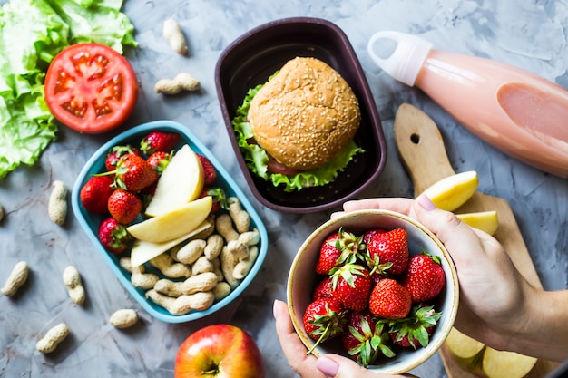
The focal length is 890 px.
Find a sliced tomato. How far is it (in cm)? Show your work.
Location: (91, 88)
Opposite edges: (48, 68), (133, 108)
Apparent span = √((133 - 48)² + (108 - 68)²) = 94 px
Actual span ≈ 8.4 cm
Distance = focal length · actual span / apparent span = 890 · 8.4 / 94 = 79.5 cm
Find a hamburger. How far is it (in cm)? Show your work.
Location: (298, 125)
Opposite edges: (269, 180), (330, 67)
Apparent span = √((330 - 269)² + (180 - 67)²) = 128 px
Actual span ≈ 11.3 cm
Distance = focal length · actual span / apparent span = 890 · 11.3 / 128 = 78.6 cm
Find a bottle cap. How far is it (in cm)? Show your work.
Location: (400, 54)
Opposite edges: (369, 40), (421, 64)
Apparent span = √((421 - 369)² + (64 - 40)²) = 57 px
Actual span ≈ 5.1 cm
Distance = focal length · actual span / apparent span = 890 · 5.1 / 57 = 79.6 cm
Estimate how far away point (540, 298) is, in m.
0.695
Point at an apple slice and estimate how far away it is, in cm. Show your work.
Location: (172, 222)
Opposite edges: (133, 237), (210, 207)
Apparent span = √((210 - 133)² + (237 - 207)²) = 83 px
Actual span ≈ 7.2 cm
Distance = focal length · actual span / apparent span = 890 · 7.2 / 83 = 77.2 cm
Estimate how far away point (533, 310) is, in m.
0.691
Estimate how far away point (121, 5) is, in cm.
82.6
